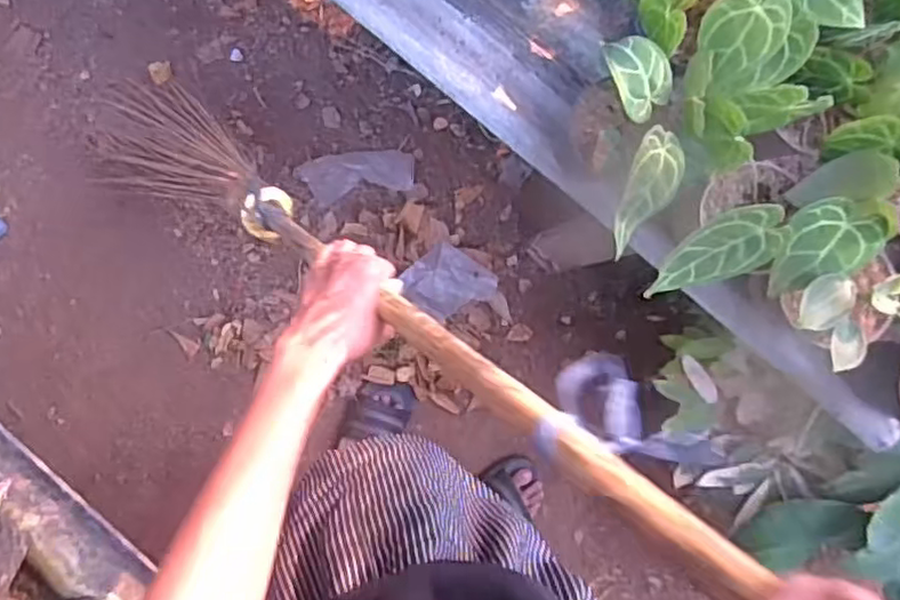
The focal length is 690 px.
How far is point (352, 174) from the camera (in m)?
1.28
